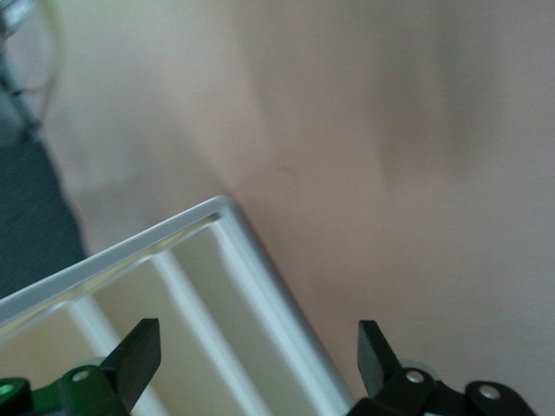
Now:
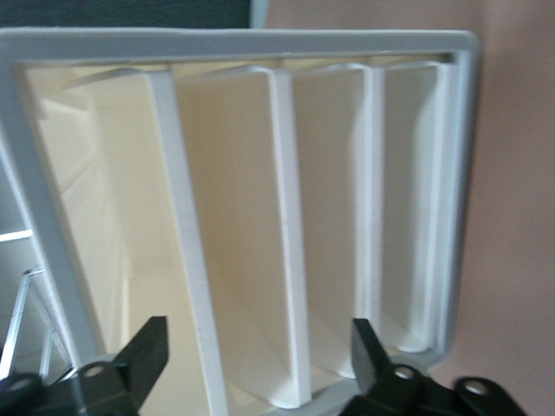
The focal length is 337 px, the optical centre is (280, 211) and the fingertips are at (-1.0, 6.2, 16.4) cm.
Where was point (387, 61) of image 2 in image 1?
[172, 239]
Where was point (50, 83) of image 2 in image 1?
out of view
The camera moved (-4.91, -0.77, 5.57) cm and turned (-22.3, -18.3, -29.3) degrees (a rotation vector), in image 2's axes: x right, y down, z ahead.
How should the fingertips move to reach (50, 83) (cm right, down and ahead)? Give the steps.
In image 1: out of view, so can't triangulate
Estimated depth ≈ 16.5 cm
Right of the camera ≈ -11.4 cm
Down from the camera ≈ -6.4 cm
From the fingertips = (right, down, depth) − fingertips = (-11.4, -6.4, 16.5) − (-1.0, 6.2, 16.4) = (-10.4, -12.6, 0.1) cm
Between the fingers? no
